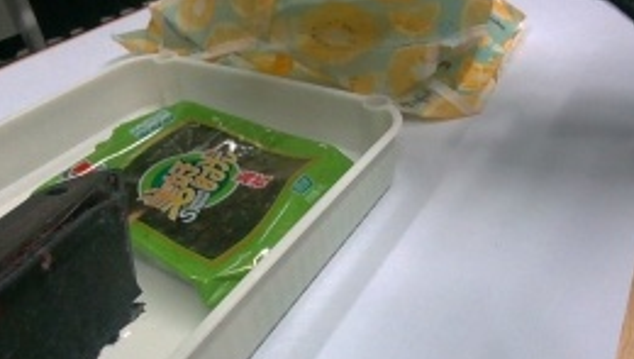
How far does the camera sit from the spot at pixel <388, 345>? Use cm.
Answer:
Around 20.8 centimetres
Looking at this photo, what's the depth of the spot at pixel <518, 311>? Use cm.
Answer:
Around 21.5 centimetres
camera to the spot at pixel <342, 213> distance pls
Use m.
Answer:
Around 0.242 metres
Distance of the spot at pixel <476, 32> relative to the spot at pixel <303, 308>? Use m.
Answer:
Around 0.215 metres
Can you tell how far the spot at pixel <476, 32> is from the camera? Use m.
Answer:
Around 0.336 metres
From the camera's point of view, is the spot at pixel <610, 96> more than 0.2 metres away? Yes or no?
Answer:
Yes
